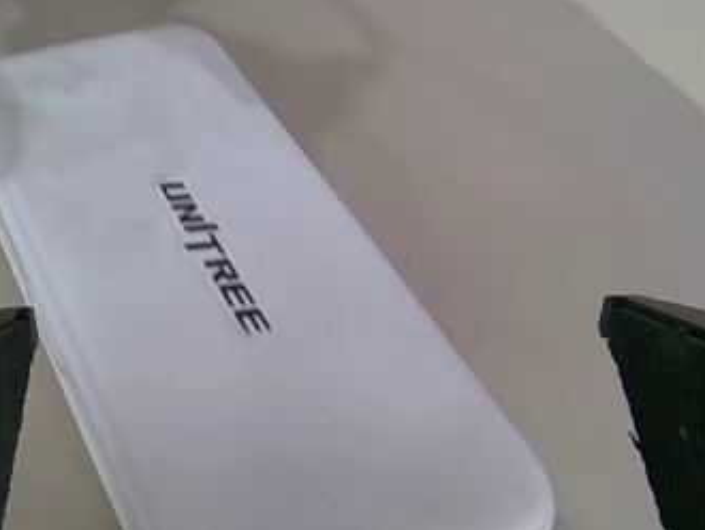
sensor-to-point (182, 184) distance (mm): 232
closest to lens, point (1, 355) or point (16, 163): point (1, 355)
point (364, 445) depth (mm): 191
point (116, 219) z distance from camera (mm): 220
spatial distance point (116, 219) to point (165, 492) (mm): 80
